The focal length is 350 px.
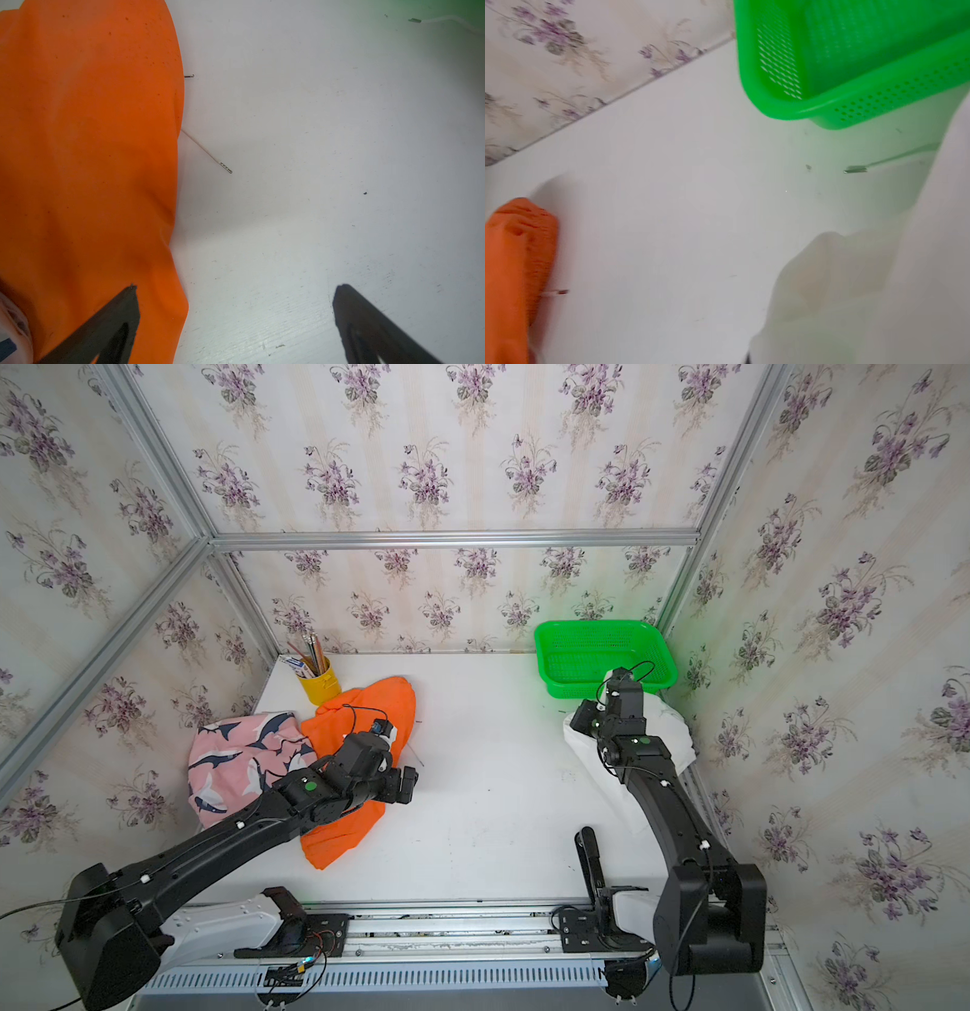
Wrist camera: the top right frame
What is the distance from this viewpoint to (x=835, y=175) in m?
0.325

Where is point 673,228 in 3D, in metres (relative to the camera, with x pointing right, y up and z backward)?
(-0.058, -0.048, -0.411)

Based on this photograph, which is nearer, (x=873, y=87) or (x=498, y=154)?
(x=873, y=87)

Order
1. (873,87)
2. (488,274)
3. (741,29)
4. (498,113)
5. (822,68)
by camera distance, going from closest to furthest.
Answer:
(873,87), (741,29), (822,68), (488,274), (498,113)

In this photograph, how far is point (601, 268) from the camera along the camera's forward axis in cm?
45.3

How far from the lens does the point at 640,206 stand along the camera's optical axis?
0.453 meters

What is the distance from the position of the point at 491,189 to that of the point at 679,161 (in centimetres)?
41.7

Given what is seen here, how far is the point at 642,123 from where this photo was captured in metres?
0.507

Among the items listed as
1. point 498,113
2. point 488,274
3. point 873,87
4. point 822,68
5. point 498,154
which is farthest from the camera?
point 498,154

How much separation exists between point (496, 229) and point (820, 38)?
44.2 centimetres

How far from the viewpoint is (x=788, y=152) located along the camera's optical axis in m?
0.360

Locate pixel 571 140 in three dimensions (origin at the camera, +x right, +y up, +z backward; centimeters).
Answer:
(-24.6, 6.4, -58.8)

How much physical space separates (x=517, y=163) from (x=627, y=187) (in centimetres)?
29.2

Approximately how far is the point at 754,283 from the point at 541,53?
0.434 metres

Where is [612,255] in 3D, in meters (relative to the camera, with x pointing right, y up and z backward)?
(-0.136, -0.082, -0.449)

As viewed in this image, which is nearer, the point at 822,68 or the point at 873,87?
the point at 873,87

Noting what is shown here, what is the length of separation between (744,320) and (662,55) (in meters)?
0.371

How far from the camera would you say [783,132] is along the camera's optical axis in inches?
14.69

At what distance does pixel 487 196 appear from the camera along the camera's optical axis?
0.663 m

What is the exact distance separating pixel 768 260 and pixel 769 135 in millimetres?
127

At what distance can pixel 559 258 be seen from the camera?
50.1 centimetres

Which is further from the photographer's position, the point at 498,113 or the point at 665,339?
the point at 498,113

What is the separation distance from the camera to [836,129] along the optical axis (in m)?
0.338
